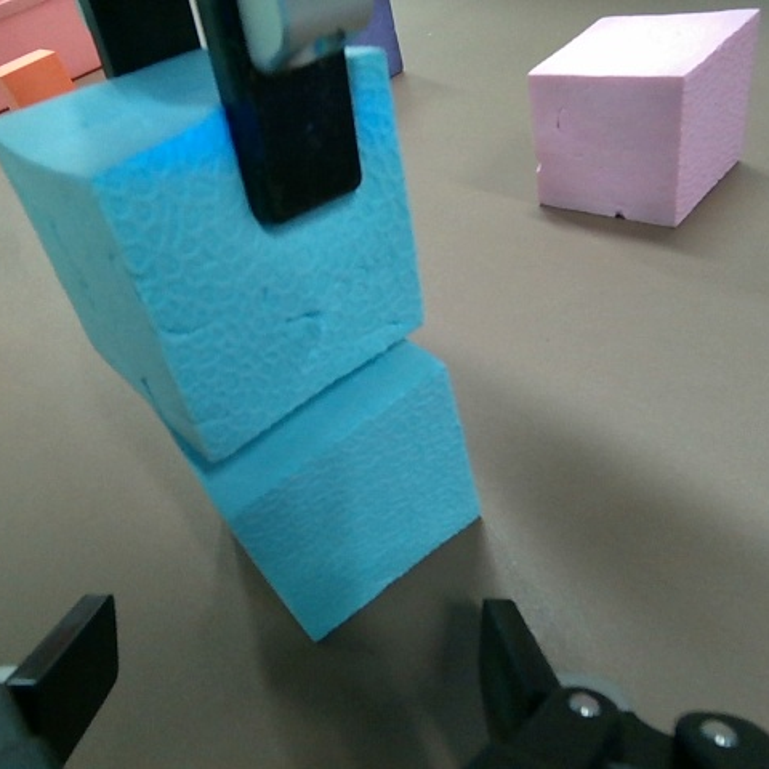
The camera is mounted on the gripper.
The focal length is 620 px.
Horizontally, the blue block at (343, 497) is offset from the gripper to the right.
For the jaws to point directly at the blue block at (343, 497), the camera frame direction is up.
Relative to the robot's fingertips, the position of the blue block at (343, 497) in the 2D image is higher.
